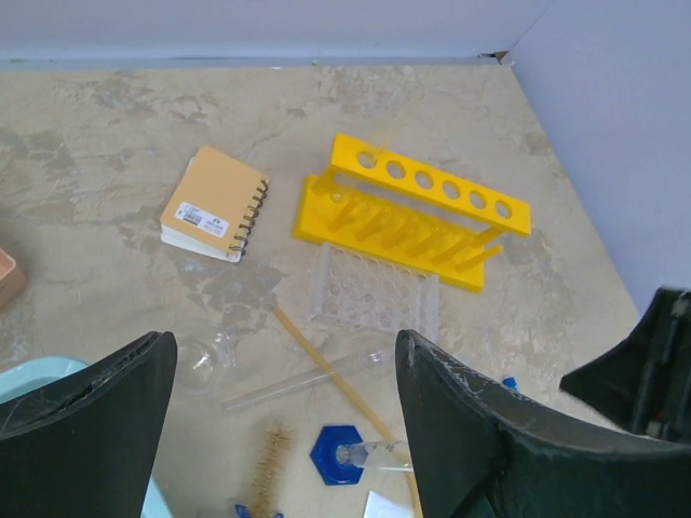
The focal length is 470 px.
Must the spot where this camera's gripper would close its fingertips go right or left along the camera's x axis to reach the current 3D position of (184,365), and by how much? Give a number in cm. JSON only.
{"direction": "left", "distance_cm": 12.5}

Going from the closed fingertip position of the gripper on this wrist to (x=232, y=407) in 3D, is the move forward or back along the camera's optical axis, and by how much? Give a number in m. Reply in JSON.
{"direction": "forward", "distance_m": 0.259}

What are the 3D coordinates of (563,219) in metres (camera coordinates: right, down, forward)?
(0.305, -0.055, 0.679)

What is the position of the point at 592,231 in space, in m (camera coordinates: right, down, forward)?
(0.353, -0.039, 0.694)

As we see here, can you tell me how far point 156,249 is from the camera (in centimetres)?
43.1

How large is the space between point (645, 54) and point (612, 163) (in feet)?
0.462

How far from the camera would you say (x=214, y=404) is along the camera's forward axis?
401mm

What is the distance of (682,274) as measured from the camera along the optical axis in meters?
0.632

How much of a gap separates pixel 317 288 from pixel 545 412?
0.388 metres

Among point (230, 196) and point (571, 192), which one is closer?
point (230, 196)

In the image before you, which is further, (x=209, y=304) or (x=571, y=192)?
(x=571, y=192)

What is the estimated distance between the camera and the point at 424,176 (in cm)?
48.4

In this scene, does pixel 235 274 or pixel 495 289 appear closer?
pixel 235 274

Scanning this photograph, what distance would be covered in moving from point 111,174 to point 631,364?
468 millimetres

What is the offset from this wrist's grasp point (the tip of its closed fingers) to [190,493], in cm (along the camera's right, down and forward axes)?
(-10.8, 16.7, 22.1)

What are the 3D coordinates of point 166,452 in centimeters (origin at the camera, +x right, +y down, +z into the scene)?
(-14.9, 16.1, 37.2)

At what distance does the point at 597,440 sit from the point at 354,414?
1.332 feet

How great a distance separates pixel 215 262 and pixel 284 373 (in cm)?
12.7

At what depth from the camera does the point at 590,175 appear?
0.714 metres

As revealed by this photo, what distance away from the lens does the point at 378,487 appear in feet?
1.421

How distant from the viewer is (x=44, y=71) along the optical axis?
452mm

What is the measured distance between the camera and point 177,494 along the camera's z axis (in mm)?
364

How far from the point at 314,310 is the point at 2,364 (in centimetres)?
27.0

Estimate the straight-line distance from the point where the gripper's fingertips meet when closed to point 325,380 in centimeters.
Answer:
31.8

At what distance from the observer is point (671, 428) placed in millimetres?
294

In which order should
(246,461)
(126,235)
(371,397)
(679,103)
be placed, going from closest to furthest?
(246,461) → (126,235) → (371,397) → (679,103)

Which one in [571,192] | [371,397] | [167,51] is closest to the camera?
[371,397]
